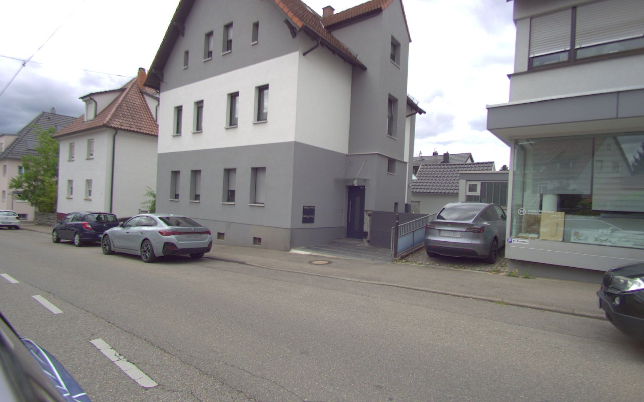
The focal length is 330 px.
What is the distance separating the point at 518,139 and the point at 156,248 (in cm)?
1011

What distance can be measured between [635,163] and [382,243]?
813 centimetres

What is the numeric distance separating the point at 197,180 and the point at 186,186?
0.60 m

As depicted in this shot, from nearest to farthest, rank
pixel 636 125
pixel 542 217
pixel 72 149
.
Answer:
1. pixel 636 125
2. pixel 542 217
3. pixel 72 149

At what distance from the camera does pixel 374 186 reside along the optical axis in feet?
46.7

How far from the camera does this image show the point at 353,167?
14873 millimetres

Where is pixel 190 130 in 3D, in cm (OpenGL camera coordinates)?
(-618, 330, -1637)

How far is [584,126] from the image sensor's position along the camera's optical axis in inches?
281

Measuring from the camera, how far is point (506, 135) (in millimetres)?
8316

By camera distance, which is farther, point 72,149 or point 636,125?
point 72,149

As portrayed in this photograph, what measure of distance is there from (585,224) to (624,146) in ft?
6.49

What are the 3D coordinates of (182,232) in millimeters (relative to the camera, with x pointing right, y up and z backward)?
(-3962, -932, -9838)

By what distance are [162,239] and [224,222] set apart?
5.02 metres

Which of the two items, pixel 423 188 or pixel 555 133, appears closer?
pixel 555 133

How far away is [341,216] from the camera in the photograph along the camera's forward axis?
14.9 m

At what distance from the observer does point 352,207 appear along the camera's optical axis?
1510 centimetres

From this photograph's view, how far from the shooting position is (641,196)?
23.4 ft

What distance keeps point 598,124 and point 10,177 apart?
170 ft

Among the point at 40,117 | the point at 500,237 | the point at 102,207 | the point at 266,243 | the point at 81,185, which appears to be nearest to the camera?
the point at 500,237

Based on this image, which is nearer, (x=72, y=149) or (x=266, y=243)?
(x=266, y=243)

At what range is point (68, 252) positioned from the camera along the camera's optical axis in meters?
12.1

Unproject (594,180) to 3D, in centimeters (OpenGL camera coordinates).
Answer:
(631, 44, -762)

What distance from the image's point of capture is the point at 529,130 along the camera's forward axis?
25.4ft
